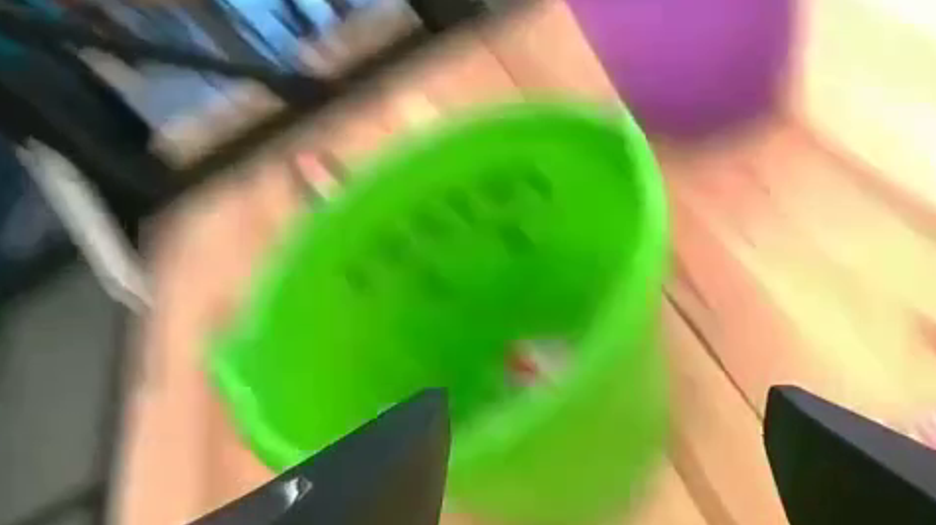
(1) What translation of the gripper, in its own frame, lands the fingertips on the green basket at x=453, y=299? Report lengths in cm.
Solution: Move the gripper 6.6 cm left, 5.0 cm down and 20.3 cm forward.
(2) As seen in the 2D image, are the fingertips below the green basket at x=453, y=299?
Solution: Yes.
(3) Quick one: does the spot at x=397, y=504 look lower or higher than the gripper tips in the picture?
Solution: In the picture, the spot at x=397, y=504 appears lower than the gripper tips.
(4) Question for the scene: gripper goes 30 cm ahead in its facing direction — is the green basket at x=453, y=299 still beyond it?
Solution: no
